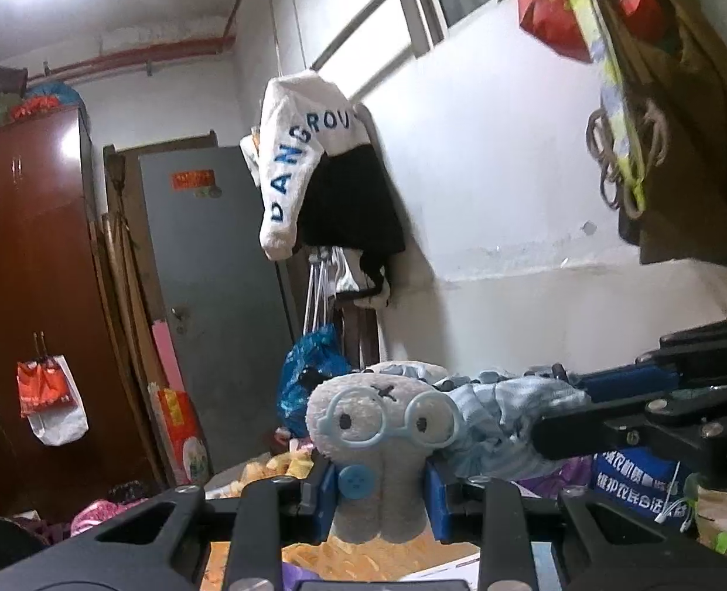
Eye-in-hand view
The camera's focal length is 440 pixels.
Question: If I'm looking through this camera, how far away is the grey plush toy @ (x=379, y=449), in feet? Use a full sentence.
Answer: Along the camera's viewing axis, the grey plush toy @ (x=379, y=449) is 0.4 feet out.

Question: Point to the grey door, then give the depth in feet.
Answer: (x=215, y=296), 8.4 feet

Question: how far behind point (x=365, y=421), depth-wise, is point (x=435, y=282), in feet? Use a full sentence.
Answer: Point (x=435, y=282) is farther from the camera than point (x=365, y=421) by 3.9 feet.

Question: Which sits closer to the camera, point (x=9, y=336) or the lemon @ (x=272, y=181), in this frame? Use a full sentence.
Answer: I can't spot any lemon.

